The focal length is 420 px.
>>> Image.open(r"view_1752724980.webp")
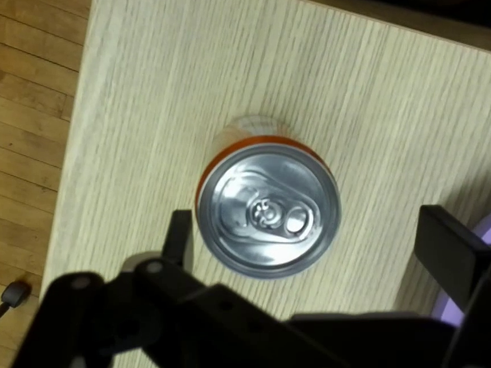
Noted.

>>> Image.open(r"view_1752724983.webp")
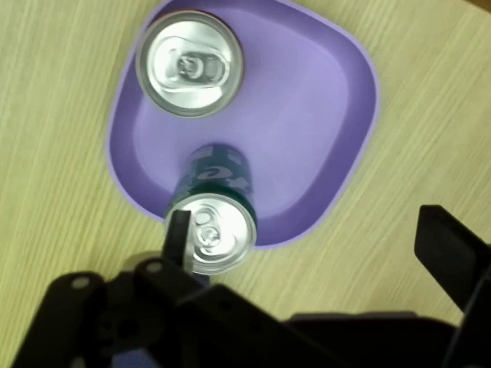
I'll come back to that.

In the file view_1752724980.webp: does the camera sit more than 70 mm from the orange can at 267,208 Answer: Yes
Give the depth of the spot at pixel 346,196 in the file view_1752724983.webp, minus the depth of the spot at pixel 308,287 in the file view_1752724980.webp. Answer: 84 mm
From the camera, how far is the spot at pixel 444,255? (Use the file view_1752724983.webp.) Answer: 143 mm
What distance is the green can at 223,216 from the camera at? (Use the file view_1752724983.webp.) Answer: 242 mm
